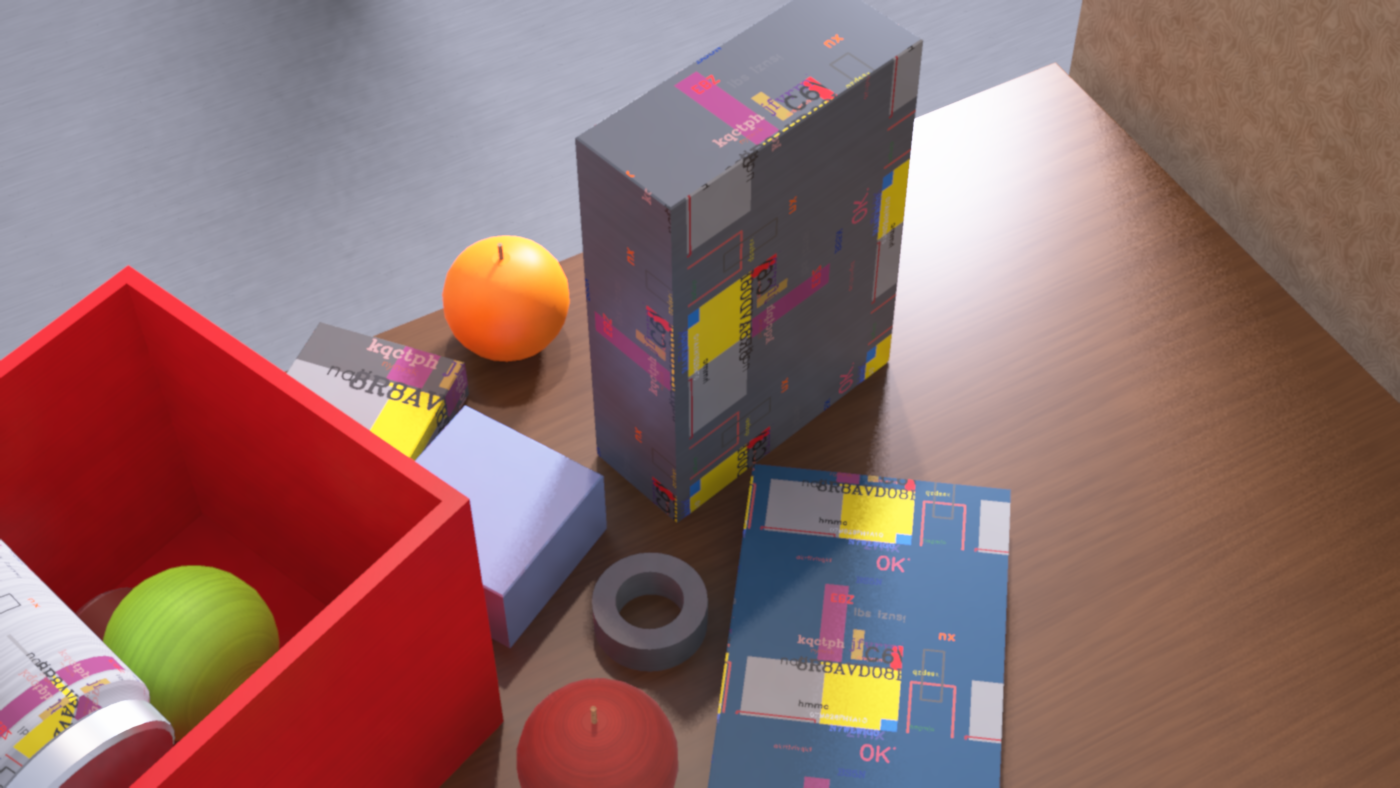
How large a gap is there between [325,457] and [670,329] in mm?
158

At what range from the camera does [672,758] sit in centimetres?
85.7

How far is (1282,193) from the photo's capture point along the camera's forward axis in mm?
1093

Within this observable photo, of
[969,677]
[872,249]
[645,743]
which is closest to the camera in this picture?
[645,743]

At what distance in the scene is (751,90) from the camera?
2.839ft

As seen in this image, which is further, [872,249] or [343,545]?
[872,249]

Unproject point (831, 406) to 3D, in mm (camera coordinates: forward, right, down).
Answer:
(1036, 67, 6)

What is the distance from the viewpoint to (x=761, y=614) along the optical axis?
0.93 m

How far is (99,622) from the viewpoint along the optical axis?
887 mm

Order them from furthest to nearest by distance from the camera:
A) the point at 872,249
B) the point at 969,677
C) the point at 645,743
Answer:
1. the point at 872,249
2. the point at 969,677
3. the point at 645,743

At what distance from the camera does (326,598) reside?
948 millimetres

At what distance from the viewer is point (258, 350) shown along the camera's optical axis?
206.3 cm

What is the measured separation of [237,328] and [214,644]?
1.34 m

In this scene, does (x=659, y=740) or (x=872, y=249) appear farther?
(x=872, y=249)

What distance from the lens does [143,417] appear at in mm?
915

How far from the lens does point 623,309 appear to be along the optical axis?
0.90 metres

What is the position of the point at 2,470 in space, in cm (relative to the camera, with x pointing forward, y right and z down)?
(85.7, -29.6, 3.2)

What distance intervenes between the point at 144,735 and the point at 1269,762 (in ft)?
1.61

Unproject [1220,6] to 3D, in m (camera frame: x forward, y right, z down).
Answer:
(1.078, 0.278, -0.207)

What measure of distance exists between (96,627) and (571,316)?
0.31 metres

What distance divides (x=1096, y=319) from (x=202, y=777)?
21.64 inches

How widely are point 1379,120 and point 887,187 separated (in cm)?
25.9

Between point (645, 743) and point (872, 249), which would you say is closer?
point (645, 743)
